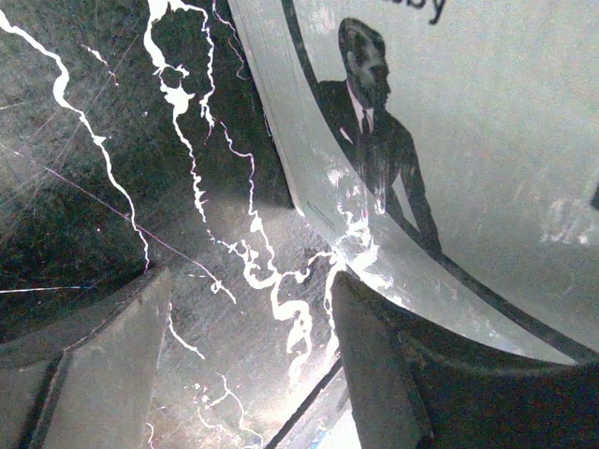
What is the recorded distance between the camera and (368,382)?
10.4 cm

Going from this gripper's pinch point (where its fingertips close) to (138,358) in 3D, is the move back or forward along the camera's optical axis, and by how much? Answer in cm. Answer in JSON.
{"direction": "back", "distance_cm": 4.2}

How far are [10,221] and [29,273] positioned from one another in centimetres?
1.7

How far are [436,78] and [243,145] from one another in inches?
3.34

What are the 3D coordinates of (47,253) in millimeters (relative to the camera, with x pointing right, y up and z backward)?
(-73, -8, -109)

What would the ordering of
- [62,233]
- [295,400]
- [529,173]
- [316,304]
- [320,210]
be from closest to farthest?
[529,173], [62,233], [320,210], [316,304], [295,400]

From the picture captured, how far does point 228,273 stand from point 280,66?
8.9cm

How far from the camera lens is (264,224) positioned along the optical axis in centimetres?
18.3

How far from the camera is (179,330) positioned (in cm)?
16.5

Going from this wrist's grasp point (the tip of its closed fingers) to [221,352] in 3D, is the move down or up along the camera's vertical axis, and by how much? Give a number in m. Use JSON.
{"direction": "down", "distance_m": 0.043}

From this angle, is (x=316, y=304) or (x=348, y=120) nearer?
(x=348, y=120)

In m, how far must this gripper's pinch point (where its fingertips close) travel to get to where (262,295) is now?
0.058

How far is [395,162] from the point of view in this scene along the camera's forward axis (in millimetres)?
113

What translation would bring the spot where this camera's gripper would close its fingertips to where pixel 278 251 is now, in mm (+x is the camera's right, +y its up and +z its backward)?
(8, 6, -52)

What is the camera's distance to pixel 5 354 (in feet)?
0.214

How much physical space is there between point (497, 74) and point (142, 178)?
0.099 m

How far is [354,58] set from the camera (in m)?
0.101

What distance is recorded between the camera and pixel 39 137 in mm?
97

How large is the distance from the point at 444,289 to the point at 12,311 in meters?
0.130

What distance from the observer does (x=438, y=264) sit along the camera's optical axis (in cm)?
12.7

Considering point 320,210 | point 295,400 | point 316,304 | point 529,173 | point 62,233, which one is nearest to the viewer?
point 529,173

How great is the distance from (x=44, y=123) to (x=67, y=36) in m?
0.022

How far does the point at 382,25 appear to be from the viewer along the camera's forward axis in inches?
3.47

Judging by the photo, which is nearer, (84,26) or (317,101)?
(84,26)

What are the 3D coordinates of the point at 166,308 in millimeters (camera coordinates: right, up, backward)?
(-48, -30, -141)

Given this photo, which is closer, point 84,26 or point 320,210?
point 84,26

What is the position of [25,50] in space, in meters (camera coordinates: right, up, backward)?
(-0.064, 0.041, -0.088)
